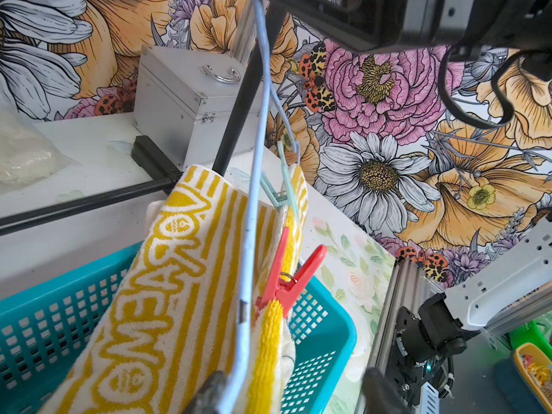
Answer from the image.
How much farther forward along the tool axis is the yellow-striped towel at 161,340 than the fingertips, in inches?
4.5 in
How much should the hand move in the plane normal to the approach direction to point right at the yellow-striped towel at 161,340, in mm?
120 mm to the left / 101 mm down
